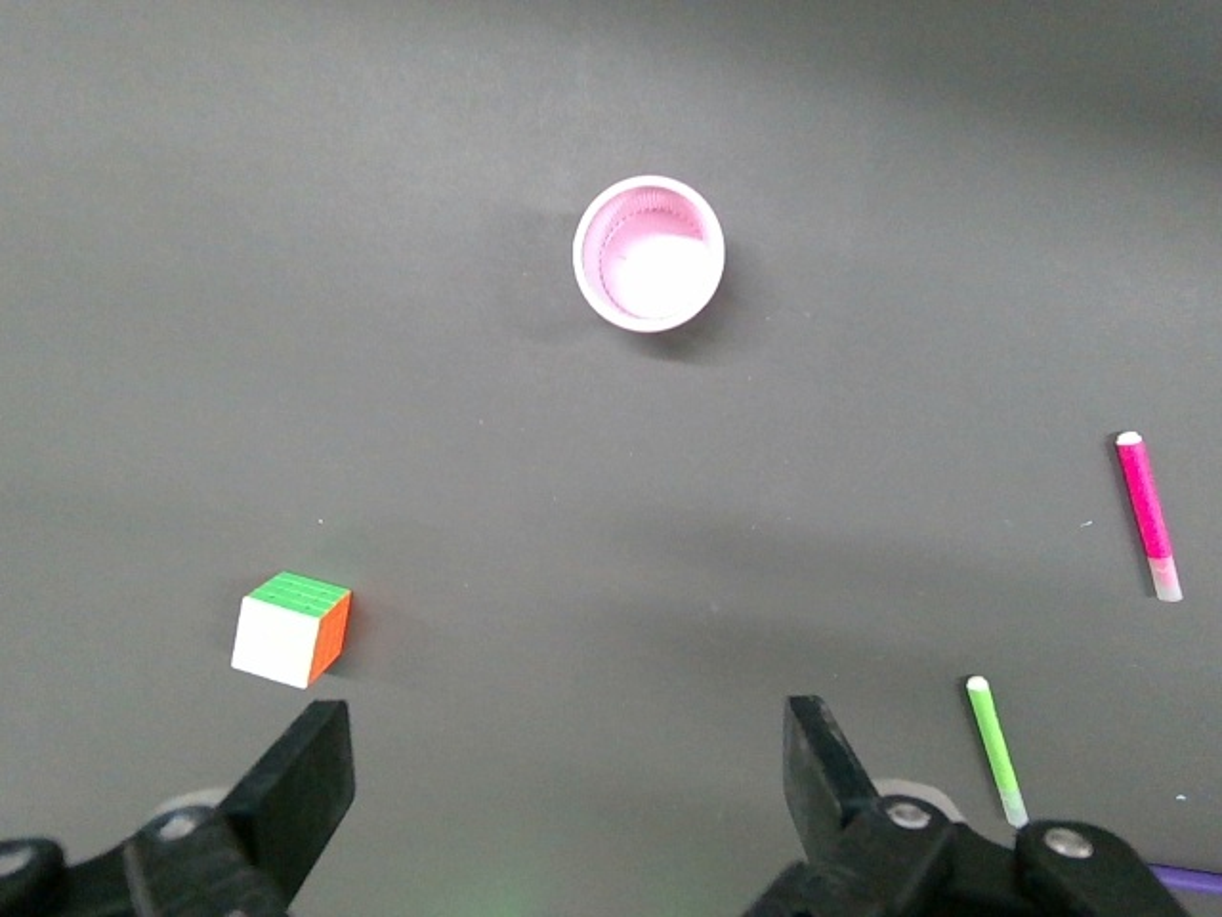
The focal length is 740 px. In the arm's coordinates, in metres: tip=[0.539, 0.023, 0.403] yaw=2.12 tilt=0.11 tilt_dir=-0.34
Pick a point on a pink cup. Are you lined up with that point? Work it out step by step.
Pink cup: pixel (646, 243)
Spot straight below the gripper: (650, 463)
Gap right in the image ≈ -0.001 m
Gap up in the image ≈ 0.160 m
Image right, in the arm's axes = (cos(yaw), sin(yaw)) = (cos(2.12), sin(2.12)) = (-0.522, 0.853)
Image up, in the arm's axes = (-sin(yaw), cos(yaw)) = (-0.853, -0.522)
Move = gap right × image right + gap up × image up = -0.001 × (-0.522, 0.853) + 0.160 × (-0.853, -0.522) = (-0.136, -0.084) m
Target = tip + move = (0.539, 0.023) + (-0.136, -0.084) = (0.403, -0.061) m
Length of the move = √((-0.136)² + (-0.084)²) = 0.160 m
Lined up (within 0.02 m)? 0.160 ≥ 0.02, so no
